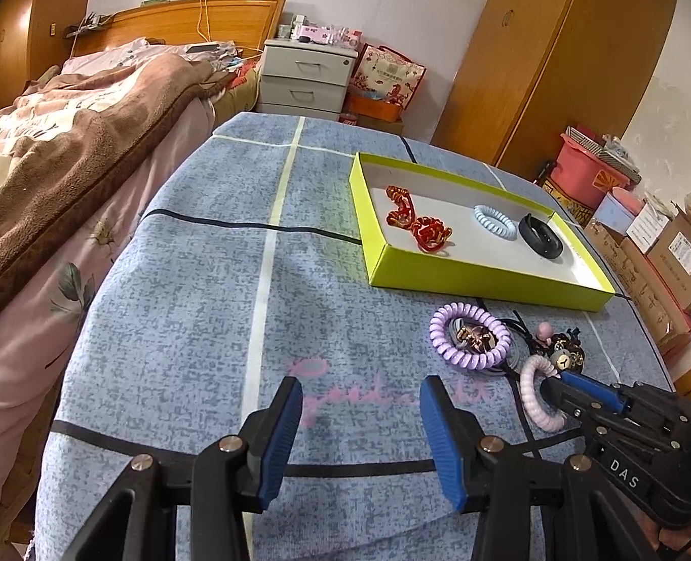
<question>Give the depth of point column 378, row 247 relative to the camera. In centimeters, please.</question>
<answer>19.2 centimeters</answer>
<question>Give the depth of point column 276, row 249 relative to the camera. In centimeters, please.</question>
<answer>20.7 centimeters</answer>
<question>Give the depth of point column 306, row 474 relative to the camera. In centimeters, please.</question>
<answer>11.4 centimeters</answer>
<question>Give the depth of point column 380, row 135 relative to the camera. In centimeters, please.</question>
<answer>43.2 centimeters</answer>
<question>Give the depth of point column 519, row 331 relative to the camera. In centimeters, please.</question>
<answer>20.6 centimeters</answer>
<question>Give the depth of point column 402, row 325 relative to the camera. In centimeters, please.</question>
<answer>18.7 centimeters</answer>
